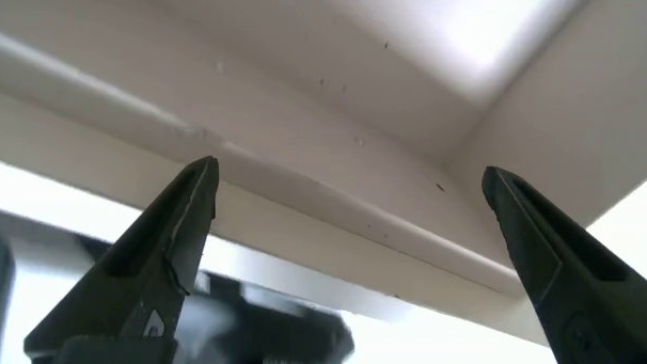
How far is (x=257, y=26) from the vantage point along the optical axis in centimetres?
24.5

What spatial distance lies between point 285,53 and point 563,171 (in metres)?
0.20

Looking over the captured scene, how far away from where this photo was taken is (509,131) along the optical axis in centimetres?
25.5

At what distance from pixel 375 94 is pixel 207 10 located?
0.14m

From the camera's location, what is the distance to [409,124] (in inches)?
11.75

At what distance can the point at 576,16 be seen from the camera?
238 mm

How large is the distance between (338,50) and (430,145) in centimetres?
11.6

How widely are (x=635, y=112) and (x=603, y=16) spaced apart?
0.08 metres

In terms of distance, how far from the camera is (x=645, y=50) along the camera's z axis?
188 millimetres

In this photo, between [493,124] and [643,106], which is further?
[493,124]

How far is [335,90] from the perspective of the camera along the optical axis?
0.28 meters

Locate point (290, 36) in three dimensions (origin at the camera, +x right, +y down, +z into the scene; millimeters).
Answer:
(-23, -104, 252)

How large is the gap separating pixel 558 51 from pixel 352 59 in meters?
0.14

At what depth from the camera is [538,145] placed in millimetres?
227

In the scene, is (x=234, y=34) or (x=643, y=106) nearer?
(x=643, y=106)

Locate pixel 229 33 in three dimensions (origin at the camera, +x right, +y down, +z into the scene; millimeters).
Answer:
(-66, -104, 245)

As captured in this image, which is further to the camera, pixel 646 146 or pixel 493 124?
pixel 493 124

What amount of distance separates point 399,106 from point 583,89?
4.89 inches

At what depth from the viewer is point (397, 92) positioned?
0.28 m

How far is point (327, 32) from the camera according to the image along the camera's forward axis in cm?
25.2

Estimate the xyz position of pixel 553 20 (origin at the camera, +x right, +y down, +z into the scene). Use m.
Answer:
(0.165, -0.116, 0.247)
